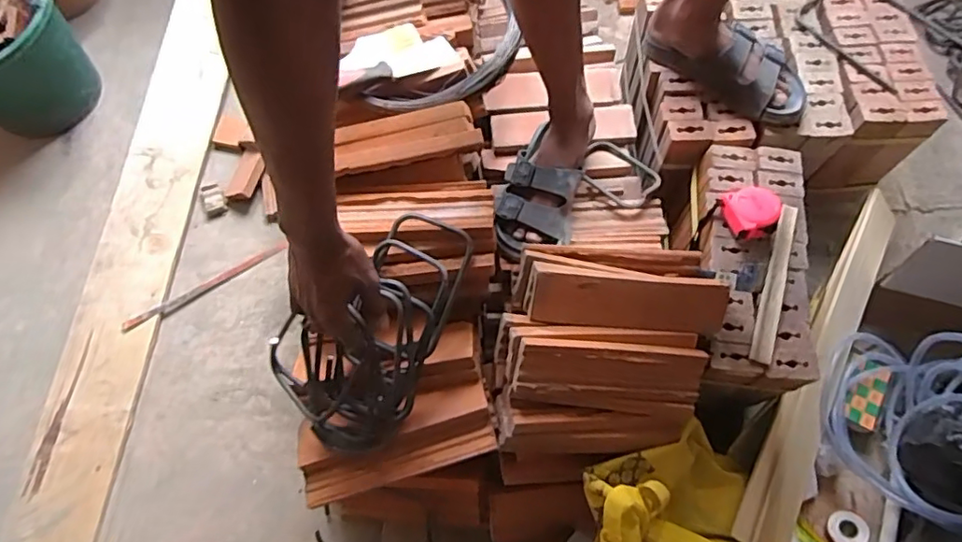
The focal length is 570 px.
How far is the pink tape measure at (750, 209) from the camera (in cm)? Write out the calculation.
Opposite edges: (718, 204), (782, 204)
Physical size ~ 8.7 cm
Size in pixels = 782 - 718 = 64 px
Depth = focal length * physical size / size in pixels = 570 * 8.7 / 64 = 77.5 cm
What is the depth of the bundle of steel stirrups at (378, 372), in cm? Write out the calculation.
Opposite edges: (289, 398), (471, 237)
Physical size ~ 28.7 cm
Size in pixels = sqrt((471 - 289)**2 + (398 - 237)**2) = 243 px
Depth = focal length * physical size / size in pixels = 570 * 28.7 / 243 = 67.3 cm
